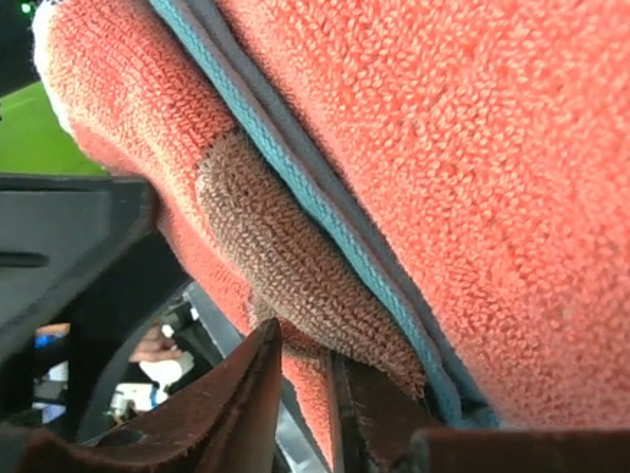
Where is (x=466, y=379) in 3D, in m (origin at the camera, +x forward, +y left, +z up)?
(0.109, -0.029, -0.028)

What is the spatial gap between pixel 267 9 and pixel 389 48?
27mm

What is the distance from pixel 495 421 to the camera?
0.109 m

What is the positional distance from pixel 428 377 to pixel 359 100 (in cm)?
5.5

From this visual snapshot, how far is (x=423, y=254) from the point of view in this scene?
0.322ft

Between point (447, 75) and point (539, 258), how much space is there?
2.9 centimetres

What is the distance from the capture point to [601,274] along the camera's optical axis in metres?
0.072

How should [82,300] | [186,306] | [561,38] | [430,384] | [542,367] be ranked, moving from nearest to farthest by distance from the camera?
[561,38] → [542,367] → [430,384] → [82,300] → [186,306]

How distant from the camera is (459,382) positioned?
11.1cm

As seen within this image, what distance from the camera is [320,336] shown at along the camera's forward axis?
11.9cm

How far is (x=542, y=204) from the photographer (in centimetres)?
7.5

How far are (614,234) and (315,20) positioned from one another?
5.6 centimetres

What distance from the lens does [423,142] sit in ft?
0.287

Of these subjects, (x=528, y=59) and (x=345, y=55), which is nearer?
(x=528, y=59)

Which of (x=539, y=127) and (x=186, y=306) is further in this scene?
(x=186, y=306)

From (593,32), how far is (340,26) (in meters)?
0.040

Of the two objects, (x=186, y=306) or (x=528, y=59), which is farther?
(x=186, y=306)

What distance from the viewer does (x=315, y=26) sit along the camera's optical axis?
93mm

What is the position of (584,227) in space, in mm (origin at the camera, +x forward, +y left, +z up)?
(72, -34, 1)

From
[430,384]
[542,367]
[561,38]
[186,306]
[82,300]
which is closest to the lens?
[561,38]

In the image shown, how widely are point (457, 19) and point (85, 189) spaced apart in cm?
11.3

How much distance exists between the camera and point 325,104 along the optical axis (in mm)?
101

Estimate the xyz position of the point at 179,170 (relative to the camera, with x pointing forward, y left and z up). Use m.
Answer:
(0.125, 0.030, 0.014)
